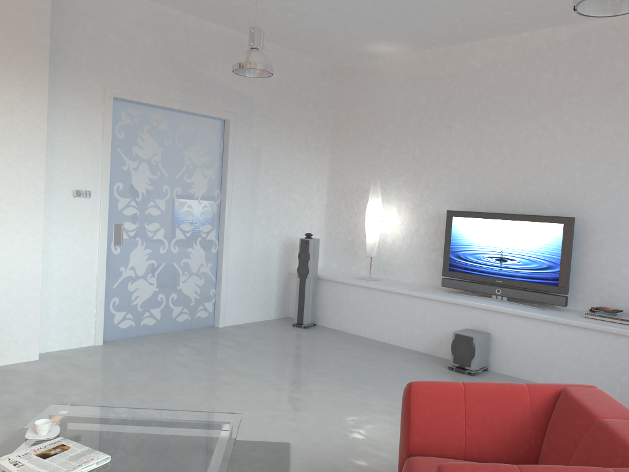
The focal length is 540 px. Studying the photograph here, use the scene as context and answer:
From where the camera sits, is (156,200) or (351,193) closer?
(156,200)

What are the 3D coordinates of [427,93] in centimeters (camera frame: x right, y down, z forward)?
(137, -173, 662)

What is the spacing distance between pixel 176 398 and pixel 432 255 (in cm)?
361

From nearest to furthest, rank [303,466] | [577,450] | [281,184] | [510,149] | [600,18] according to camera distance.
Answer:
1. [577,450]
2. [303,466]
3. [600,18]
4. [510,149]
5. [281,184]

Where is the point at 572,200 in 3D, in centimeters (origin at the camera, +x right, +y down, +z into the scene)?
(259, -36, 546)

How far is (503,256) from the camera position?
570cm

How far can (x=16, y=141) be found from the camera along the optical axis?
458cm

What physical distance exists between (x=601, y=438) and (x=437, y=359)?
360cm

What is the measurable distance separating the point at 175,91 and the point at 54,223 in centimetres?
189

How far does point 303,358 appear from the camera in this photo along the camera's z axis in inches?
214

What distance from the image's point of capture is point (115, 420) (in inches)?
116

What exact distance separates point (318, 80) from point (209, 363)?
165 inches

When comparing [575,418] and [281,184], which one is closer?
[575,418]

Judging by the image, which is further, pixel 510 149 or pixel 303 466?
pixel 510 149

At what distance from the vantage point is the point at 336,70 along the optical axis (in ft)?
25.0

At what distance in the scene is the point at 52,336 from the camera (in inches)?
202

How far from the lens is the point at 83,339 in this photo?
17.5 ft

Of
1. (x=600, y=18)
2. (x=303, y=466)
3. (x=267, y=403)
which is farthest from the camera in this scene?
(x=600, y=18)

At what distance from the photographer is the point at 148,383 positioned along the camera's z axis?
4419 mm

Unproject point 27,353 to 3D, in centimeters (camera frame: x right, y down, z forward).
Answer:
(-252, 103, 479)

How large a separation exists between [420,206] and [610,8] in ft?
12.2

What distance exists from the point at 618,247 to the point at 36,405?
5143mm

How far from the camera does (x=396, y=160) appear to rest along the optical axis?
22.7ft
